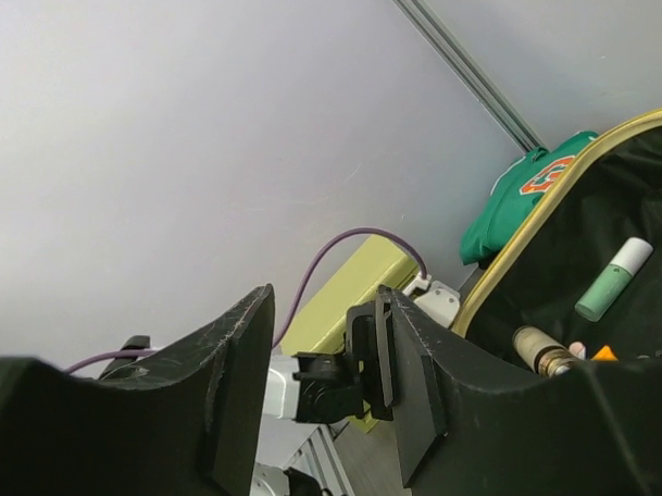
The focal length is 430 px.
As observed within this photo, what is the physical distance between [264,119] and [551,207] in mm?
505

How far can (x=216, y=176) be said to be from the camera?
77.8 centimetres

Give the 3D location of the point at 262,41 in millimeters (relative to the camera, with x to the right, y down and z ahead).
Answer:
(-124, -372, 764)

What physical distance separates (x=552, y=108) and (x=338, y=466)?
751 millimetres

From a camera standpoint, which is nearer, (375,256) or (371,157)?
(375,256)

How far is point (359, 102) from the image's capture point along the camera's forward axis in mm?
817

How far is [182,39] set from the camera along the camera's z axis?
73.5cm

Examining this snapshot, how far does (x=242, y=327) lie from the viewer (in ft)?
0.337

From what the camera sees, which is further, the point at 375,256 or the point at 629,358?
the point at 375,256

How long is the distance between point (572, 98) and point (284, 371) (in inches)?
25.97

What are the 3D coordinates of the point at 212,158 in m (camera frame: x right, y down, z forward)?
(-0.215, -0.163, 0.772)

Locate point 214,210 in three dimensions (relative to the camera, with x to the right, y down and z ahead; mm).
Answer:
(-214, -69, 785)

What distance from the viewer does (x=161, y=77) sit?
736 mm

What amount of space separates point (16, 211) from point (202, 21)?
17.91 inches

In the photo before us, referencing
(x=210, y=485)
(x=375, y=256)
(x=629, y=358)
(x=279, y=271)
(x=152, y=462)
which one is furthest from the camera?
(x=279, y=271)

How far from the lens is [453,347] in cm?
9.0

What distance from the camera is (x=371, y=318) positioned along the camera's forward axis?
481mm

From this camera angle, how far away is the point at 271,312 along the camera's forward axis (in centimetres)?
14.2

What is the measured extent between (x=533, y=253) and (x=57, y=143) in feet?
2.544

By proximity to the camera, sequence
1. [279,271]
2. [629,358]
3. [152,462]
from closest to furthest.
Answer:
[152,462], [629,358], [279,271]

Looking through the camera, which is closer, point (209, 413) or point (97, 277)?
point (209, 413)

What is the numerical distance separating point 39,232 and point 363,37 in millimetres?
679

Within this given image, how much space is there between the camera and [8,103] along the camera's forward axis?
692 millimetres
